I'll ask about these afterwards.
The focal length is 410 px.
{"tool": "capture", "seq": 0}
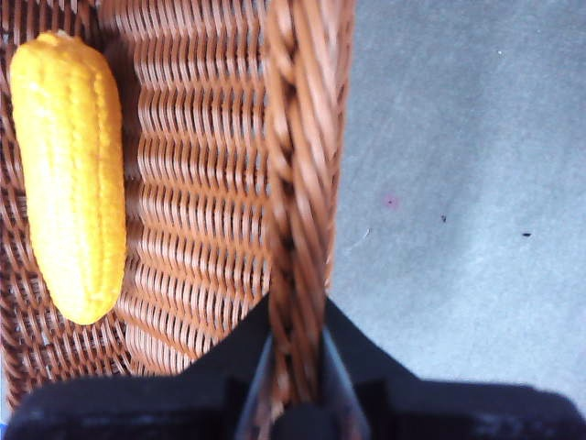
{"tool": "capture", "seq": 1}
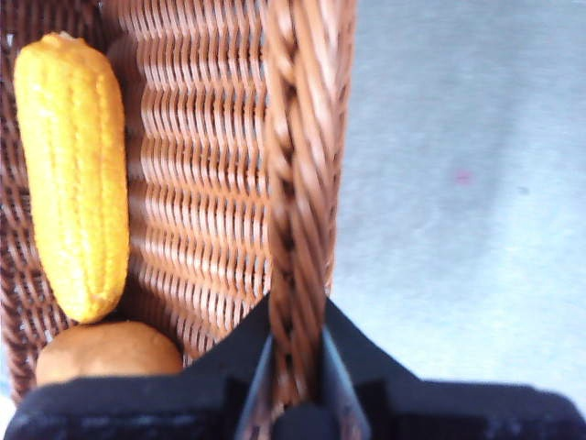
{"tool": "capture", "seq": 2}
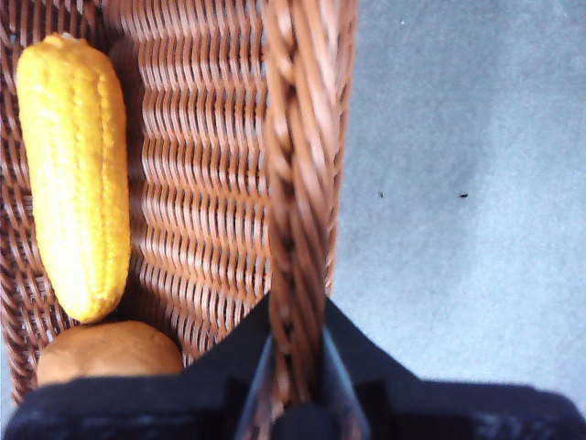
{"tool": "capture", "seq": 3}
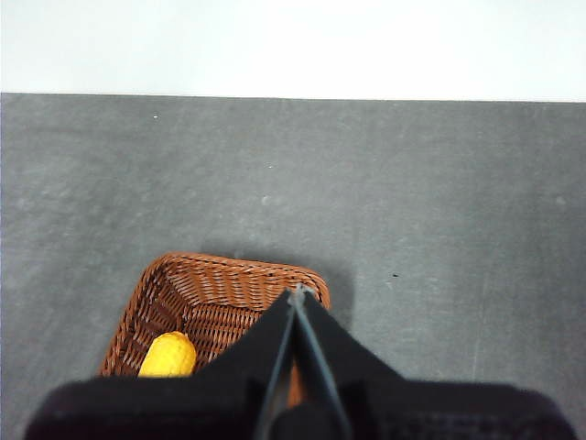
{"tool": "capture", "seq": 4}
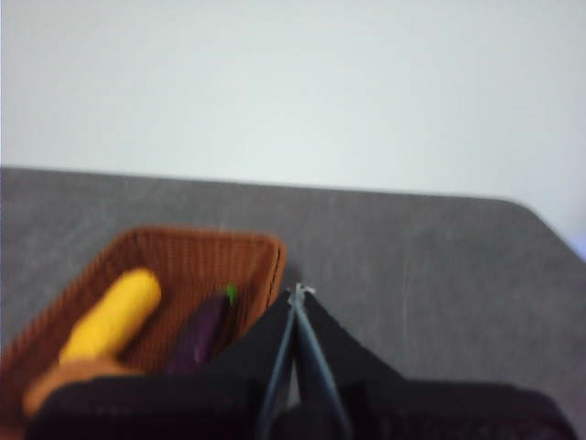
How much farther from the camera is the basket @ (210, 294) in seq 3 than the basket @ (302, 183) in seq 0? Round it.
35 cm.

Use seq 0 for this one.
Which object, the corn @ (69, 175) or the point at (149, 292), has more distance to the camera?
The point at (149, 292).

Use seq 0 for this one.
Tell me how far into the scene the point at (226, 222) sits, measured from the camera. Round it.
Around 18 cm.

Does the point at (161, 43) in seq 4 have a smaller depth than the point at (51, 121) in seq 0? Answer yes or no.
No.

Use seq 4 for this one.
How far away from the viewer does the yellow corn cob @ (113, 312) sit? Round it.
Around 37 cm.

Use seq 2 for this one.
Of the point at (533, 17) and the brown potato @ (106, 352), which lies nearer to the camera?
The brown potato @ (106, 352).

